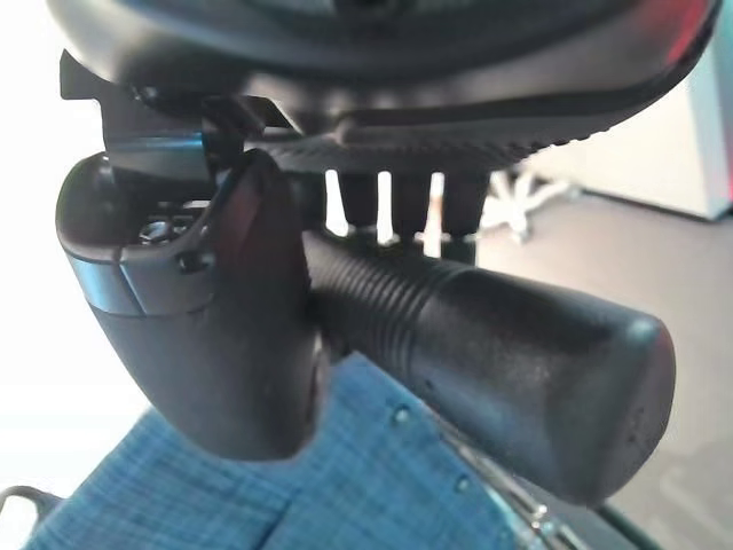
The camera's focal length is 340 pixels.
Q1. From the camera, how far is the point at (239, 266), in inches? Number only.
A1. 2.5

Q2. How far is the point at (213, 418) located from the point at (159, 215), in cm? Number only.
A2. 4.4

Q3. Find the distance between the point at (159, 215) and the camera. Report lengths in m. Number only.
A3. 0.064

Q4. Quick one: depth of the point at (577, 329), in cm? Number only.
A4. 6.5

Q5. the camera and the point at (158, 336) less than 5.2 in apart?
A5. yes

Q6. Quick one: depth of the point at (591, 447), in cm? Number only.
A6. 6.1

